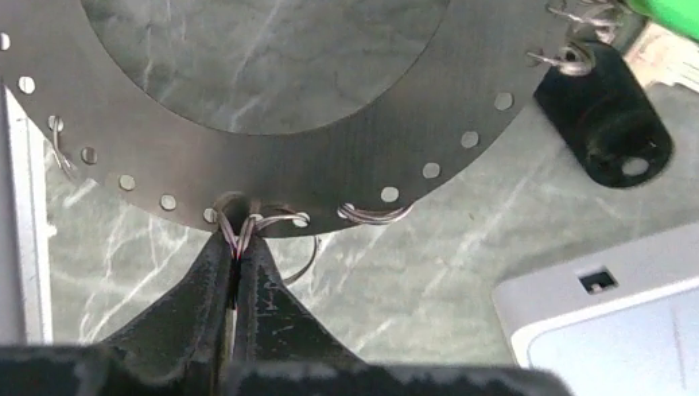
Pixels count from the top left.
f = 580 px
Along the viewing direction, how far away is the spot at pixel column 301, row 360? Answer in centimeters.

7.5 centimeters

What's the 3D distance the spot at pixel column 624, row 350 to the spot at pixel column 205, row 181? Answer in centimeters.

13.1 centimeters

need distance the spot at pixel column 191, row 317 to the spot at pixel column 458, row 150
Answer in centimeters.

8.7 centimeters

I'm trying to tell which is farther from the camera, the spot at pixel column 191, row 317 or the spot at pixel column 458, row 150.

the spot at pixel column 458, row 150

